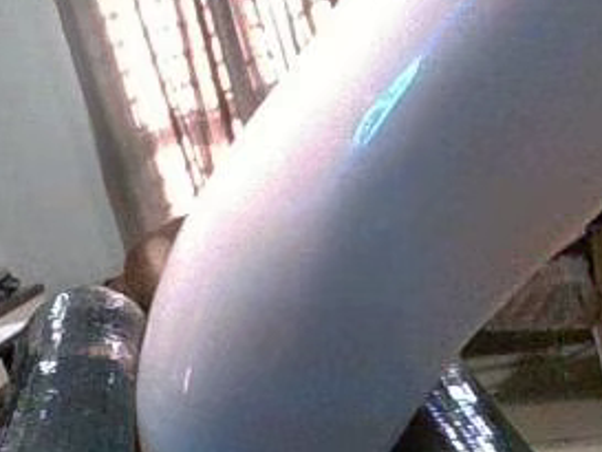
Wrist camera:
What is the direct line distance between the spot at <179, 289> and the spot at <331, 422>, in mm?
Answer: 15 millimetres
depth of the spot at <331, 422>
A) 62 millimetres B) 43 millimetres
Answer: A
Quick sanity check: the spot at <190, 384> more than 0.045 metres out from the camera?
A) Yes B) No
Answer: A
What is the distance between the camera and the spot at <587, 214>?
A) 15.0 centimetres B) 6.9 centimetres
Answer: B
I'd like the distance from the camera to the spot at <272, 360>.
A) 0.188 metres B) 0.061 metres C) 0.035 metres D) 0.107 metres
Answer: B
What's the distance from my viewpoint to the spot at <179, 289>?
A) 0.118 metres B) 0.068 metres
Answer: B
